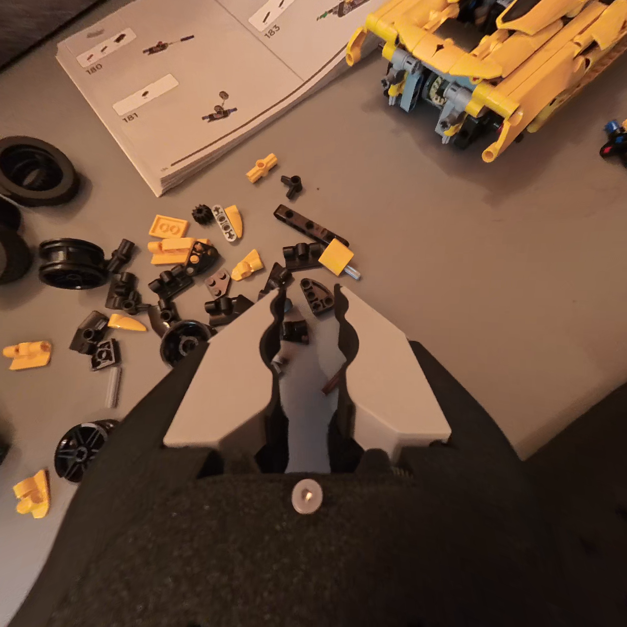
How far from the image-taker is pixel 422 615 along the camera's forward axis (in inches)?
1.47

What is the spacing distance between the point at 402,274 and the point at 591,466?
12.6cm

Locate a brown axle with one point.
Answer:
(334,385)

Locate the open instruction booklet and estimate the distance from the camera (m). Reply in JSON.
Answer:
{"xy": [190, 88], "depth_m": 0.209}

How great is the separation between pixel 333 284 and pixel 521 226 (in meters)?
0.12

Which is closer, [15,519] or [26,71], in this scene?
[15,519]

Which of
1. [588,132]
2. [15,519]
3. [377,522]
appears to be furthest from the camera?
[588,132]

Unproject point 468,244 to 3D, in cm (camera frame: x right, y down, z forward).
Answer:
(9.8, -4.4, 16.6)

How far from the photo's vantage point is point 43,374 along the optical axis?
6.54 inches

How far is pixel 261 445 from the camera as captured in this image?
0.07m

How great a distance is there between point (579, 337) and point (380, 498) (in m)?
0.17

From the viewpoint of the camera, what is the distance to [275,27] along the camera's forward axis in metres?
0.21

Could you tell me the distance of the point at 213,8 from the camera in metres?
0.23

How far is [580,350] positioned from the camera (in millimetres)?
146

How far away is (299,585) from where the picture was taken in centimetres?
4.0

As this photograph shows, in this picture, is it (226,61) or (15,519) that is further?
(226,61)

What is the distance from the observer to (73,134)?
21.2 centimetres

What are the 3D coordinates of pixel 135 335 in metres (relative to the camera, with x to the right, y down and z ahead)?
(-0.114, 0.014, 0.168)

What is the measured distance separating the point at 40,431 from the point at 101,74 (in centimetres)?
27.7
